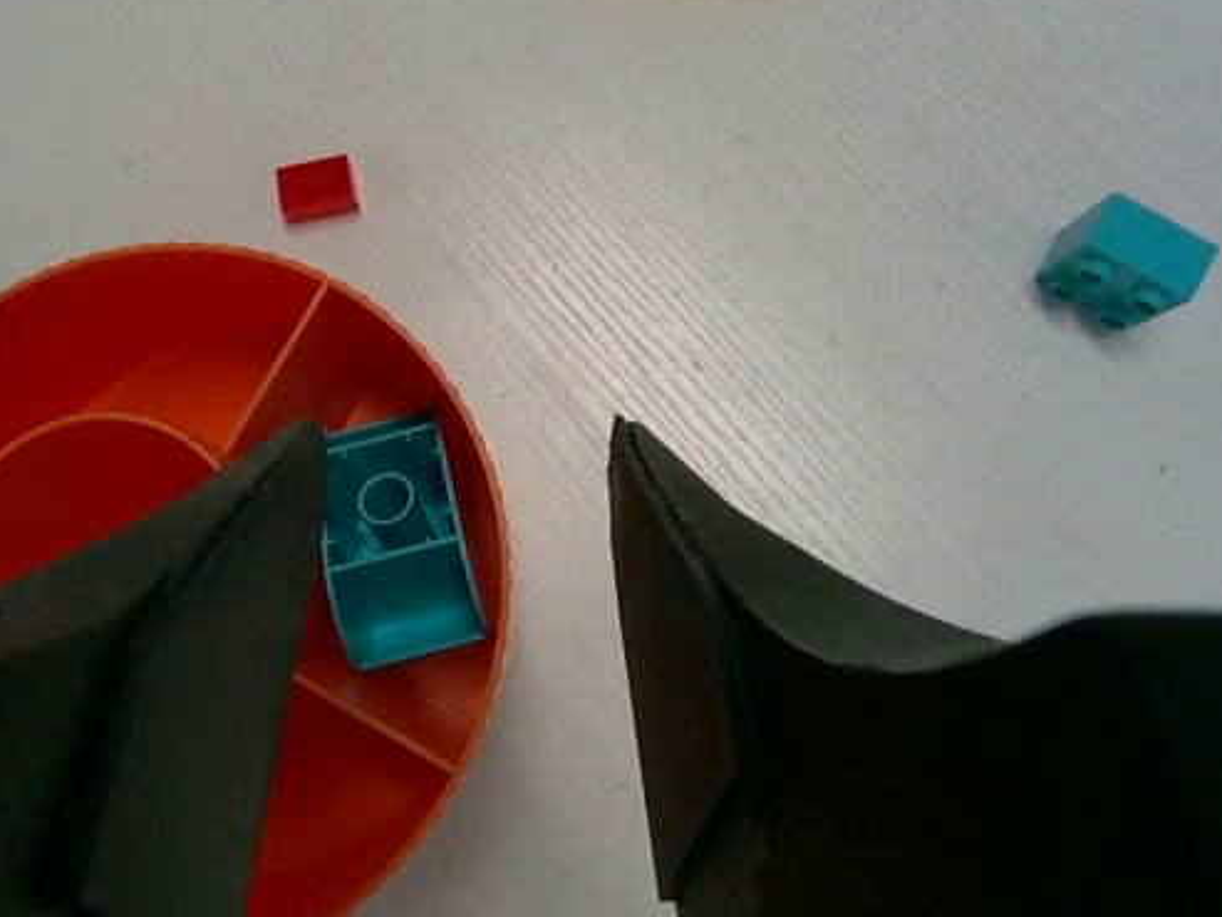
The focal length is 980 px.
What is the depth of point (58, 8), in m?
0.343
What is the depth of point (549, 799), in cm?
26.8
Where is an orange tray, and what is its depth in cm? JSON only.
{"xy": [145, 365], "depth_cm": 25.2}
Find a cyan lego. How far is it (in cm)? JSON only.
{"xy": [1126, 261], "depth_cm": 26.6}
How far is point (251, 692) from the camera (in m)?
0.105
